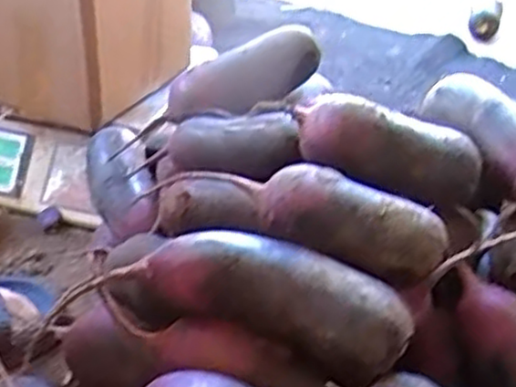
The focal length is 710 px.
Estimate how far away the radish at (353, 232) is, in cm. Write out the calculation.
Endpoints: (263, 185), (444, 258)
Actual span ~ 12.6 cm
Apparent span = sqrt((444 - 263)**2 + (258 - 185)**2) = 195 px
Depth = focal length * actual span / apparent span = 710 * 12.6 / 195 = 45.9 cm
